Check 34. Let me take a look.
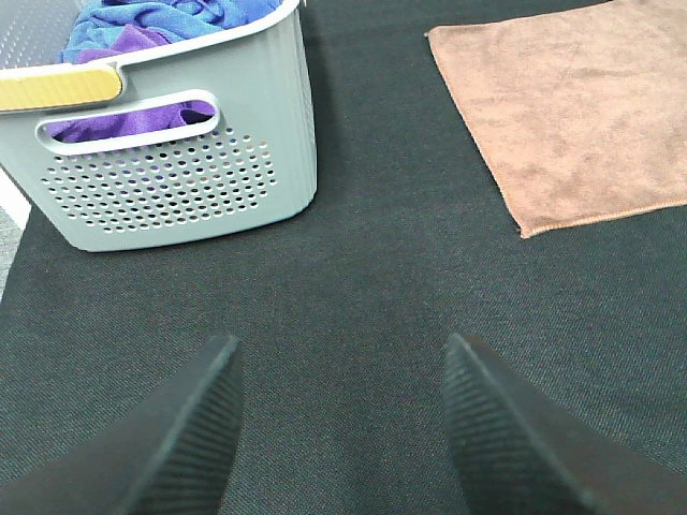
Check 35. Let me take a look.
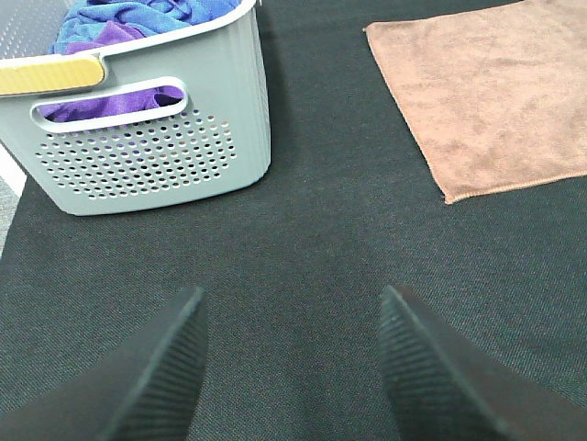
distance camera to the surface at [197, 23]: 560 mm
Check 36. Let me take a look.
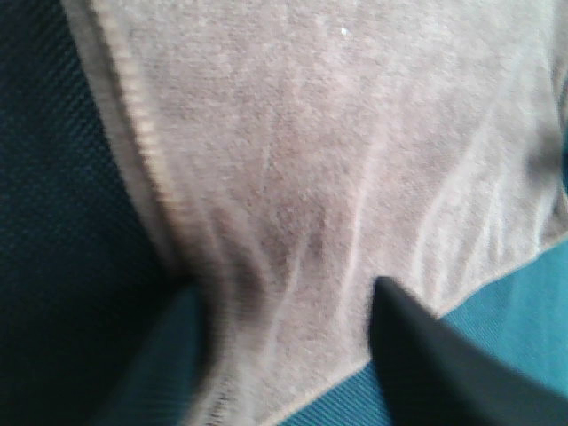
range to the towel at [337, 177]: 149 mm
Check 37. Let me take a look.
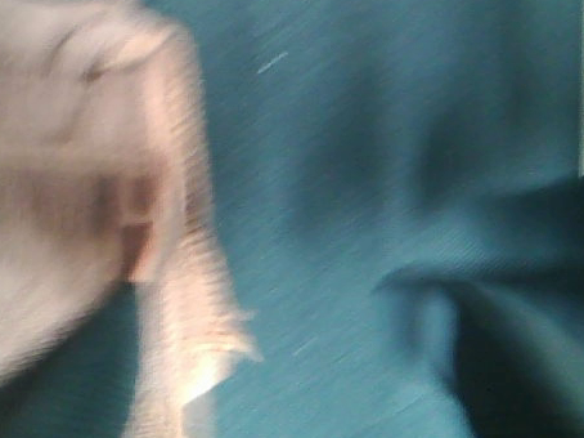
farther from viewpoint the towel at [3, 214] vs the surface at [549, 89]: the surface at [549, 89]
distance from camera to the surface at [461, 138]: 285 mm
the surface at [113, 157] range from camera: 181 mm
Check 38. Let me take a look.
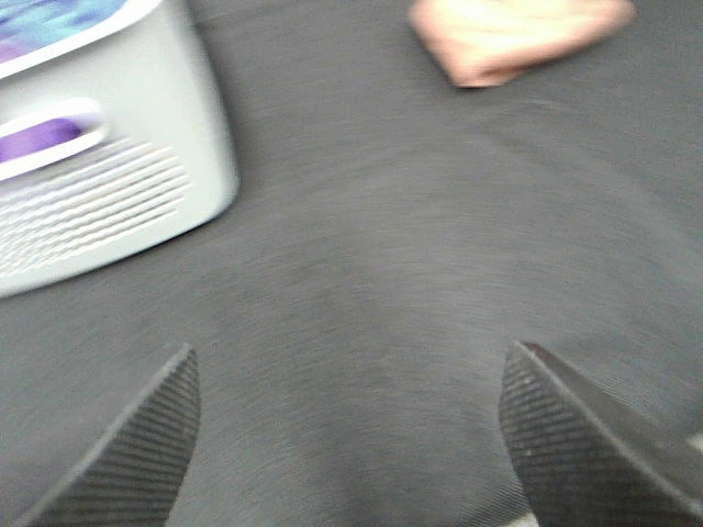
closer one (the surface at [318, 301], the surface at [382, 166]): the surface at [318, 301]
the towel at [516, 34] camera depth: 515 mm
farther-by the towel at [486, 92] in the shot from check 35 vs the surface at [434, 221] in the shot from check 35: 113 mm
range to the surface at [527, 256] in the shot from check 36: 272 mm
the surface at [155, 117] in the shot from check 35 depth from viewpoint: 364 mm
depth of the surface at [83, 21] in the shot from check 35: 531 mm
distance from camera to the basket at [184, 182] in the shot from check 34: 402 mm
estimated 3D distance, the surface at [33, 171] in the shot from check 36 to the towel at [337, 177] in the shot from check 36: 91 mm
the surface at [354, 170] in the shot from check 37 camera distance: 245 mm
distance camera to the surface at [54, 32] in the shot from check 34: 526 mm
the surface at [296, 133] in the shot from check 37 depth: 223 mm
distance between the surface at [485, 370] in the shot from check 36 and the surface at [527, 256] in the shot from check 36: 230 mm
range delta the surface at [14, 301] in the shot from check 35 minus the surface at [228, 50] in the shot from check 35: 63 mm
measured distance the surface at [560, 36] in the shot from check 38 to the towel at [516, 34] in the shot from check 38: 39 mm
